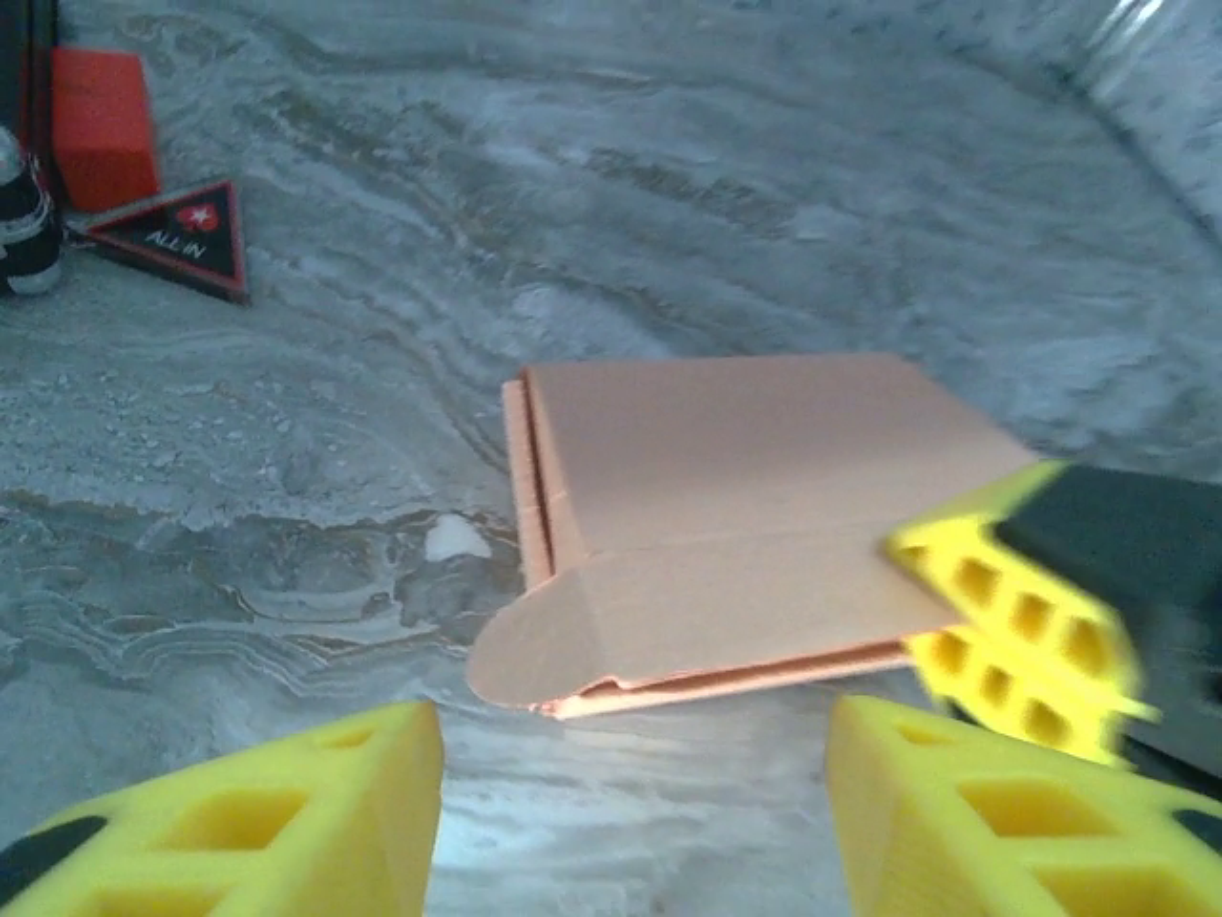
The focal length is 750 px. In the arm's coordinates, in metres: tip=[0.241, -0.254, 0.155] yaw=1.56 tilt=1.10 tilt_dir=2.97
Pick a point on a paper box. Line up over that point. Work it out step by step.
Paper box: pixel (711, 505)
Spot straight below the gripper: (468, 880)
Gap right in the picture ≈ 0.037 m
Gap up in the picture ≈ 0.074 m
Picture right, in the arm's axes = (cos(yaw), sin(yaw)) = (cos(1.56), sin(1.56)) = (0.011, 1.000)
Picture up, in the arm's axes = (-sin(yaw), cos(yaw)) = (-1.000, 0.011)
Move = gap right × picture right + gap up × picture up = 0.037 × (0.011, 1.000) + 0.074 × (-1.000, 0.011) = (-0.074, 0.038) m
New position = tip + move = (0.241, -0.254) + (-0.074, 0.038) = (0.167, -0.216) m
Distance to move = √((-0.074)² + 0.038²) = 0.083 m
Lined up already (within 0.02 m)? 0.083 ≥ 0.02, so no
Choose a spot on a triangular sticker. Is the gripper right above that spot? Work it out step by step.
Triangular sticker: pixel (180, 237)
Spot straight below the gripper: (468, 880)
Gap right in the picture ≈ -0.137 m
Gap up in the picture ≈ 0.207 m
Picture right, in the arm's axes = (cos(yaw), sin(yaw)) = (cos(1.56), sin(1.56)) = (0.011, 1.000)
Picture up, in the arm's axes = (-sin(yaw), cos(yaw)) = (-1.000, 0.011)
Move = gap right × picture right + gap up × picture up = -0.137 × (0.011, 1.000) + 0.207 × (-1.000, 0.011) = (-0.209, -0.135) m
New position = tip + move = (0.241, -0.254) + (-0.209, -0.135) = (0.032, -0.389) m
Distance to move = √((-0.209)² + (-0.135)²) = 0.249 m
Lined up (within 0.02 m)? 0.249 ≥ 0.02, so no
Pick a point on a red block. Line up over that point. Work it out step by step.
Red block: pixel (104, 142)
Spot straight below the gripper: (468, 880)
Gap right in the picture ≈ -0.165 m
Gap up in the picture ≈ 0.223 m
Picture right, in the arm's axes = (cos(yaw), sin(yaw)) = (cos(1.56), sin(1.56)) = (0.011, 1.000)
Picture up, in the arm's axes = (-sin(yaw), cos(yaw)) = (-1.000, 0.011)
Move = gap right × picture right + gap up × picture up = -0.165 × (0.011, 1.000) + 0.223 × (-1.000, 0.011) = (-0.225, -0.163) m
New position = tip + move = (0.241, -0.254) + (-0.225, -0.163) = (0.016, -0.417) m
Distance to move = √((-0.225)² + (-0.163)²) = 0.278 m
Lined up already (within 0.02 m)? 0.278 ≥ 0.02, so no
